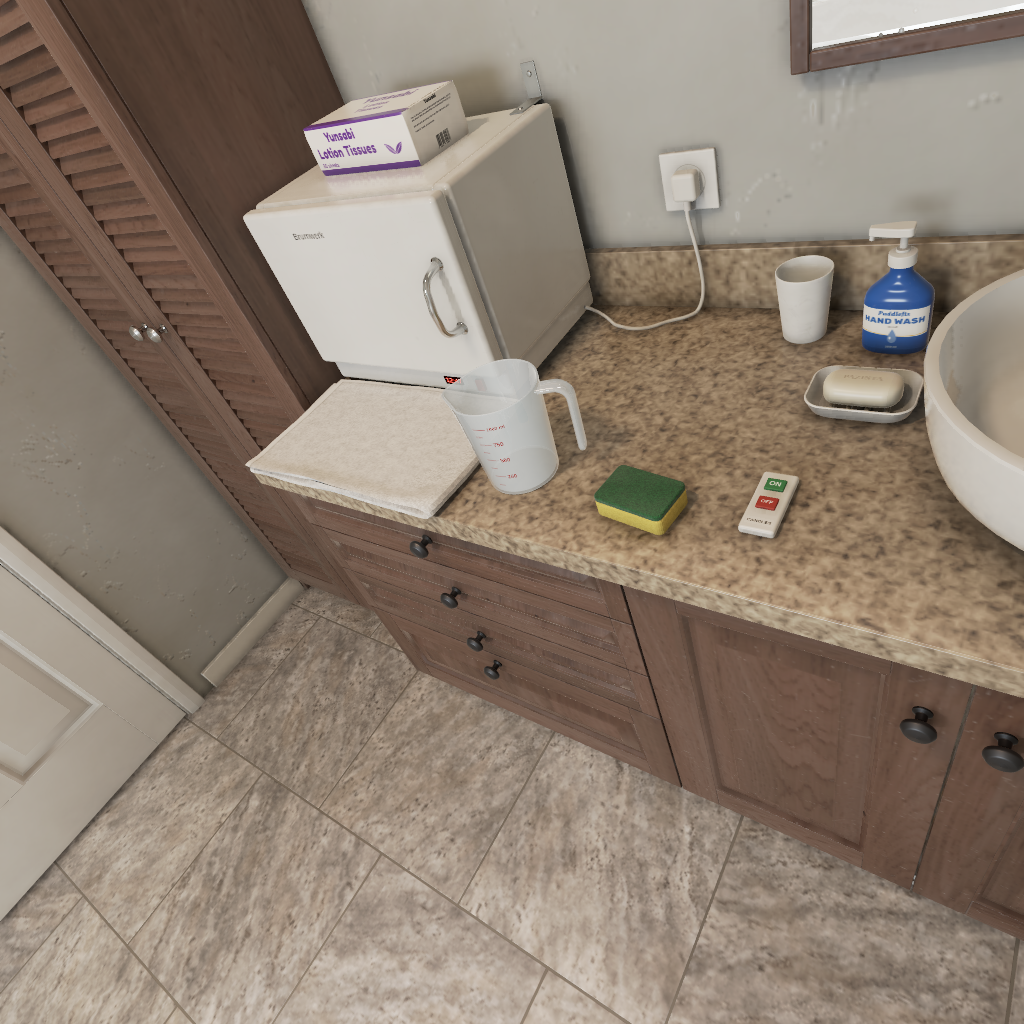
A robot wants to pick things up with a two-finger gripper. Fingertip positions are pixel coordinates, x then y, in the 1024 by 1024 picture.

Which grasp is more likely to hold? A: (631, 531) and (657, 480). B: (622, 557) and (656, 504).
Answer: A

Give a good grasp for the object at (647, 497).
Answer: [[625, 528], [693, 498]]

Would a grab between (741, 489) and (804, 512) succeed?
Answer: Yes

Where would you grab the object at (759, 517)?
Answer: [[742, 501], [797, 511]]

